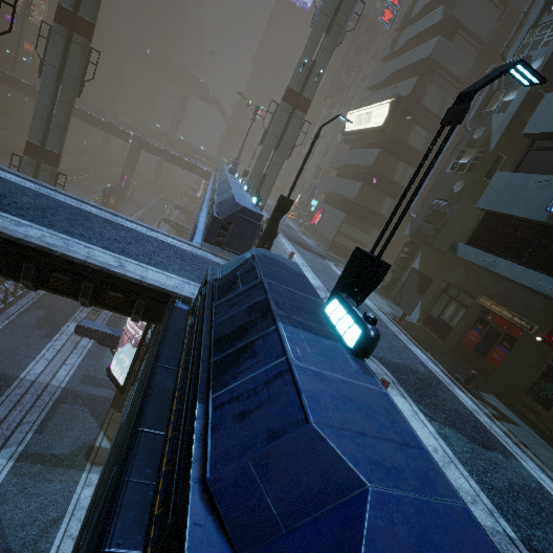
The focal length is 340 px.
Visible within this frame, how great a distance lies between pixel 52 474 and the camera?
14866mm

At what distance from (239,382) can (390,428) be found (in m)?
1.49

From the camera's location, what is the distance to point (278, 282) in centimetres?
565

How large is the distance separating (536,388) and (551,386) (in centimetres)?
49

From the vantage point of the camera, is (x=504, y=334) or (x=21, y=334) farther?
(x=21, y=334)

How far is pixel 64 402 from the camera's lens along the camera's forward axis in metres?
18.6

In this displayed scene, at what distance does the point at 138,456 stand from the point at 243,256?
407 cm

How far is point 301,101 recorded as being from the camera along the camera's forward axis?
1070 inches

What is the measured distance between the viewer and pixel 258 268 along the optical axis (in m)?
5.95

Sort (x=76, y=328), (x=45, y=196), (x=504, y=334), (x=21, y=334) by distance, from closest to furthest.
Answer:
1. (x=45, y=196)
2. (x=504, y=334)
3. (x=76, y=328)
4. (x=21, y=334)

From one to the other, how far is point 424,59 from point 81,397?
34684 mm

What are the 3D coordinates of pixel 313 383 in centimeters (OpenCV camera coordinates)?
(35, 100, 303)

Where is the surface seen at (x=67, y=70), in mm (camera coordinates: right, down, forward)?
(-14315, -14082, 24432)

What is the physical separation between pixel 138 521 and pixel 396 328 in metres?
13.8

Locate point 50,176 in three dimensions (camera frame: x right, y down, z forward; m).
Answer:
(-16.94, -7.45, 26.38)

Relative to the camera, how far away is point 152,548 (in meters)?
2.95

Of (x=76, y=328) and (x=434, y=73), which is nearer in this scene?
(x=76, y=328)

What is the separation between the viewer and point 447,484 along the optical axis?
2498mm

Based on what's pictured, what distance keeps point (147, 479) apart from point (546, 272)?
11.9 meters

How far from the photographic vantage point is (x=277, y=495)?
2279 millimetres

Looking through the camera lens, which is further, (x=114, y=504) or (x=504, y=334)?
(x=504, y=334)

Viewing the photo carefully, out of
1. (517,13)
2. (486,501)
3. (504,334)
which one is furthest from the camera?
(517,13)

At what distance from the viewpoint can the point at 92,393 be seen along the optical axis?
20.0m
